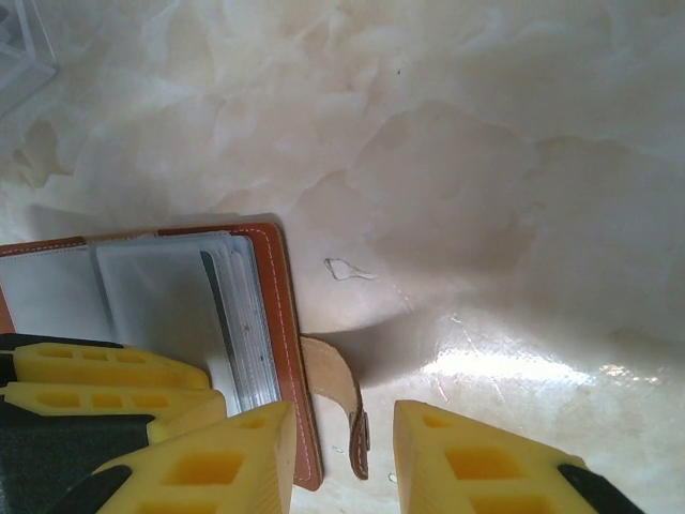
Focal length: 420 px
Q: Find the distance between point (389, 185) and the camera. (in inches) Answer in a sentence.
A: The z-distance from the camera to point (389, 185) is 4.7 in.
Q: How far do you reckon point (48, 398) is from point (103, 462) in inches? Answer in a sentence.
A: A string stretched from point (48, 398) to point (103, 462) would measure 1.0 in.
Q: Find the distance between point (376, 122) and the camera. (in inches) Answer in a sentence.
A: Point (376, 122) appears at a camera distance of 4.6 in.
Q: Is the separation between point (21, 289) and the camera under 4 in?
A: No.
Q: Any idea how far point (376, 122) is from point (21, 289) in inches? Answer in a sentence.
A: A string stretched from point (376, 122) to point (21, 289) would measure 7.7 in.
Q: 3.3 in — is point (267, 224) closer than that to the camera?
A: No.
